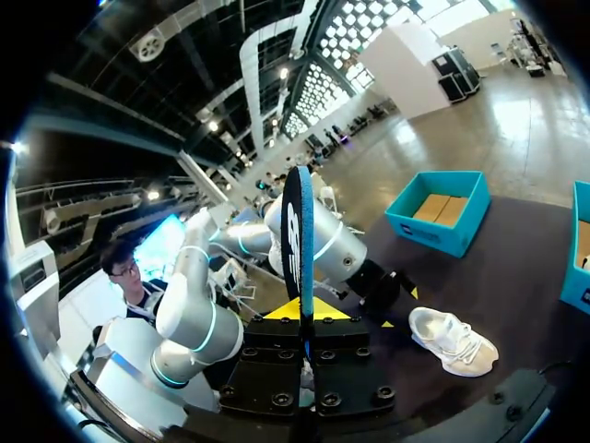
Of the surface at 333,141 and the surface at 418,96, nearest the camera position is the surface at 418,96.
Looking through the camera, the surface at 363,178 is about 14 ft away.
In the real scene, the surface at 408,214 and the surface at 274,173 are separated by 24 ft, point to point.
Depth-wise, of the surface at 332,199 and the surface at 240,143, the nearer is the surface at 332,199.
